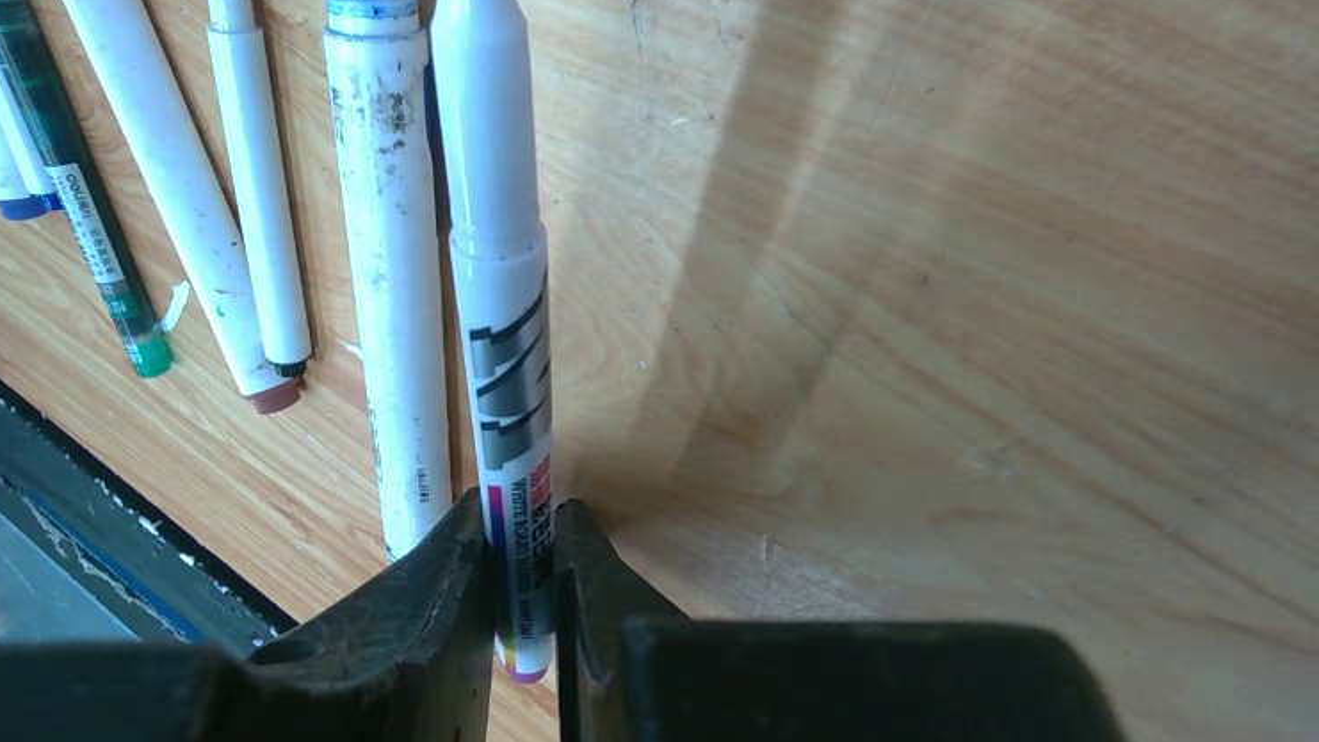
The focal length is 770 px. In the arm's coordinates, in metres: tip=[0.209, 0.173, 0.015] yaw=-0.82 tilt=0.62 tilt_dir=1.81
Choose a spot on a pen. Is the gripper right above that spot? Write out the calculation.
Pen: at (483, 79)
Spot straight below the gripper: (540, 491)
Gap right in the image ≈ 0.020 m, after correcting for the viewing angle (in raw pixels, the point is left of the landing spot)
Gap up in the image ≈ 0.084 m
Image right, in the arm's axes = (cos(yaw), sin(yaw)) = (cos(-0.82), sin(-0.82)) = (0.682, -0.731)
Image up, in the arm's axes = (-sin(yaw), cos(yaw)) = (0.731, 0.682)
Move = gap right * image right + gap up * image up = 0.020 * (0.682, -0.731) + 0.084 * (0.731, 0.682) = (0.075, 0.043) m
Goal = tip + move = (0.209, 0.173) + (0.075, 0.043) = (0.284, 0.216) m
Distance to move = sqrt(0.075^2 + 0.043^2) = 0.086 m
Lined up (within 0.02 m)? 0.086 >= 0.02, so no
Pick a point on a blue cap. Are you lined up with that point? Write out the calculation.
Blue cap: at (22, 209)
Spot straight below the gripper: (540, 491)
Gap right in the image ≈ -0.157 m
Gap up in the image ≈ 0.034 m
Image right, in the arm's axes = (cos(yaw), sin(yaw)) = (cos(-0.82), sin(-0.82)) = (0.682, -0.731)
Image up, in the arm's axes = (-sin(yaw), cos(yaw)) = (0.731, 0.682)
Move = gap right * image right + gap up * image up = -0.157 * (0.682, -0.731) + 0.034 * (0.731, 0.682) = (-0.082, 0.138) m
Goal = tip + move = (0.209, 0.173) + (-0.082, 0.138) = (0.127, 0.311) m
Distance to move = sqrt((-0.082)^2 + 0.138^2) = 0.161 m
Lined up (within 0.02 m)? 0.161 >= 0.02, so no
